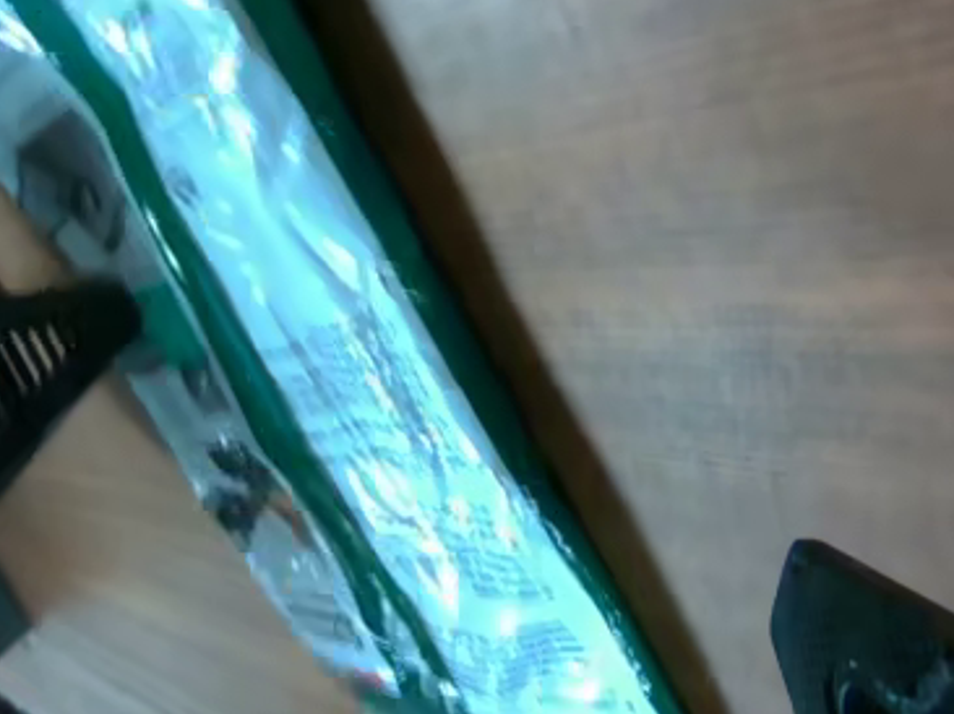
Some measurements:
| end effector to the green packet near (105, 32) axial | 10.0 centimeters |
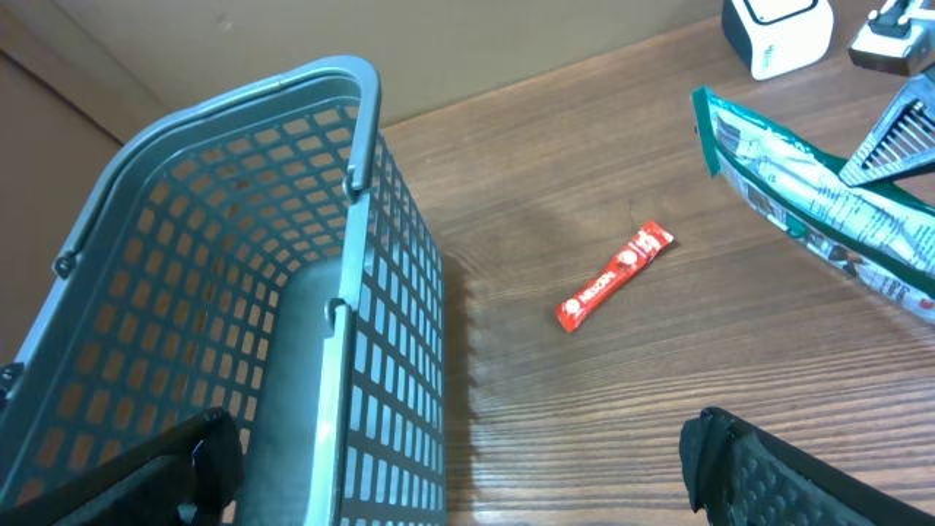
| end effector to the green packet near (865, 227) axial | 27.8 centimeters |
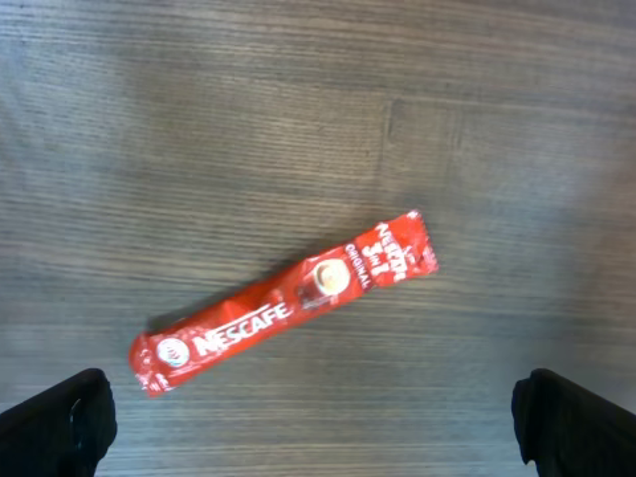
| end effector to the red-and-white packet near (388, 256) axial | 11.1 centimeters |
